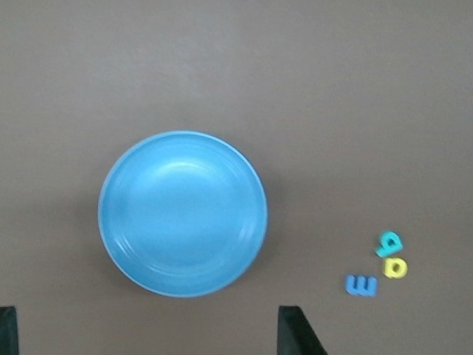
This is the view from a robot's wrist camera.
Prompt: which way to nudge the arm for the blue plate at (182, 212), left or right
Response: Right.

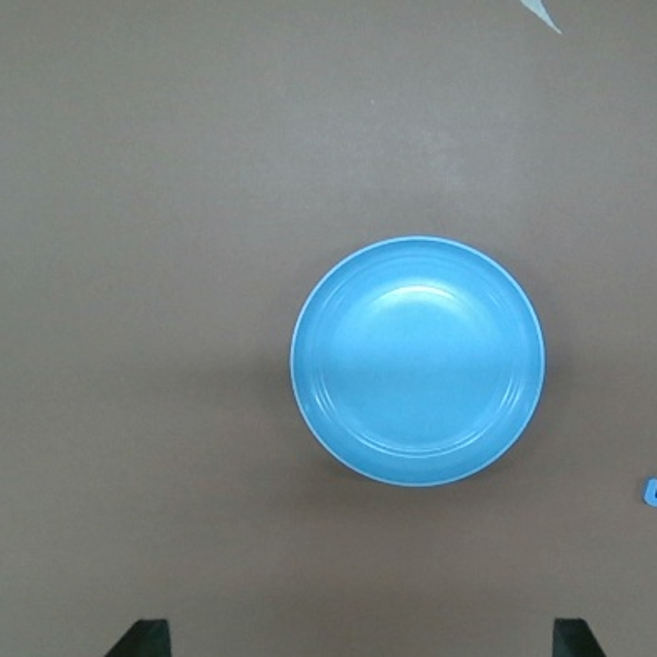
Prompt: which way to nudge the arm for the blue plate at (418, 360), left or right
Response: Right.

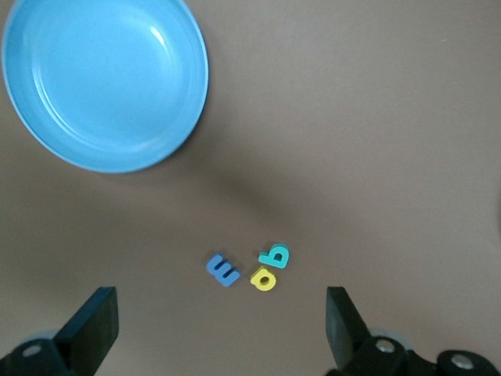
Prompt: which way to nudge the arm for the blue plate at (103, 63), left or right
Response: Left.

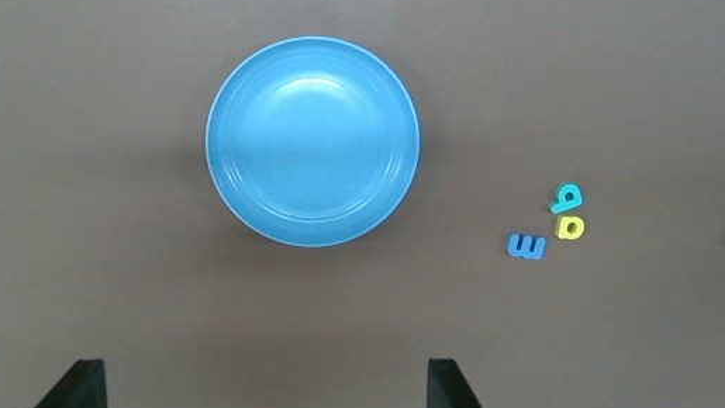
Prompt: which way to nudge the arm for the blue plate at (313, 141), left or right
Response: Right.

